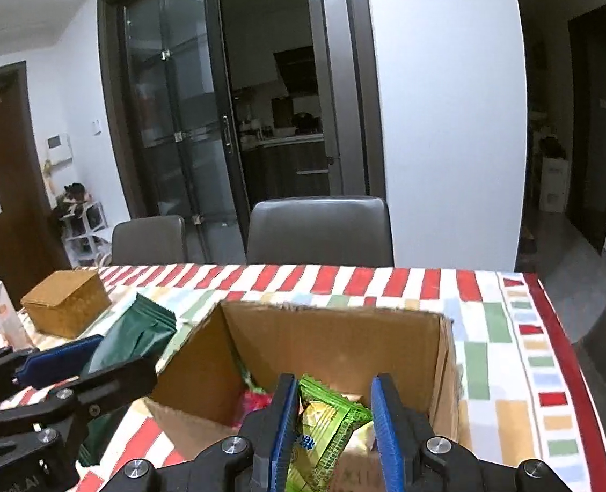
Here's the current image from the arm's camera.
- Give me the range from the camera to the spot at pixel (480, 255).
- 1.32 meters
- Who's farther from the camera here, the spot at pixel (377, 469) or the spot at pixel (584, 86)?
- the spot at pixel (584, 86)
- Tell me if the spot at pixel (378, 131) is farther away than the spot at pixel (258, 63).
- no
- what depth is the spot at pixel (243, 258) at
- 1.98 meters
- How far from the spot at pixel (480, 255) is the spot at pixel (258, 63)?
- 3.14 meters
